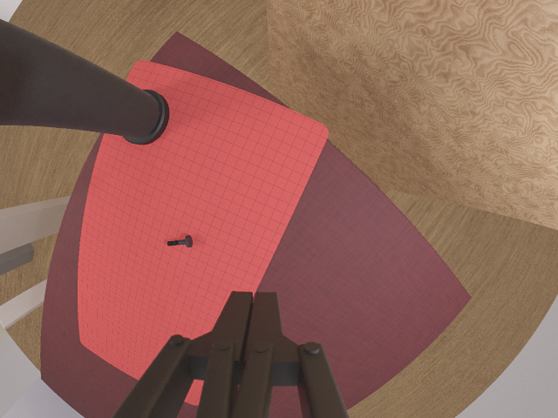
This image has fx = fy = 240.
Question: What's the spatial distance between the point at (499, 256) and the bolt located at (182, 242)? (Unit: cm) Format: JSON
Answer: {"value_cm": 238.1}

Question: Does the point at (283, 94) or the point at (248, 252) sit farther from the camera? Format: JSON
Answer: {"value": "point at (283, 94)"}

Question: What distance separates the point at (248, 252) from the point at (328, 247)? (Unit: cm) Format: JSON
Answer: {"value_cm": 12.4}

Question: Give the 3D distance separating the point at (120, 194) and the point at (283, 94). (Unit: cm) Format: JSON
Answer: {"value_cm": 97.3}

Question: Pick the farther one: the bolt located at (182, 242) or the point at (499, 256). Format: JSON
Answer: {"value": "point at (499, 256)"}

Question: the depth at the point at (183, 19)? (Unit: cm) Format: JSON
Answer: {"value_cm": 109.3}

Question: What's the distance to the point at (328, 247) from the camera position? (Unit: cm) Format: JSON
Answer: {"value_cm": 36.0}

